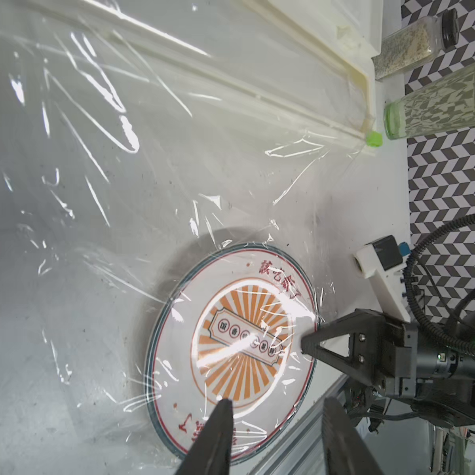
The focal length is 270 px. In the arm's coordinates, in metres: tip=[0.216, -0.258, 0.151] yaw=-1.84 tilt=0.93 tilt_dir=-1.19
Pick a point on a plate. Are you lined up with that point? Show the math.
Plate: pixel (238, 314)
Where the gripper would land if lowered straight down: (114, 327)
Gap right in the picture ≈ 0.106 m
Gap up in the picture ≈ -0.005 m, after correcting for the viewing angle (in raw pixels, the point is above the landing spot)
Picture right, in the arm's axes = (cos(yaw), sin(yaw)) = (cos(-1.84), sin(-1.84)) = (-0.266, -0.964)
Picture up, in the arm's axes = (-sin(yaw), cos(yaw)) = (0.964, -0.266)
Move = gap right · picture right + gap up · picture up = 0.106 · (-0.266, -0.964) + (-0.005) · (0.964, -0.266) = (-0.033, -0.101) m
Goal = tip + move = (0.216, -0.258) + (-0.033, -0.101) = (0.183, -0.359) m
Length of the move = √((-0.033)² + (-0.101)²) = 0.106 m
Lined up (within 0.02 m)? 0.106 ≥ 0.02, so no
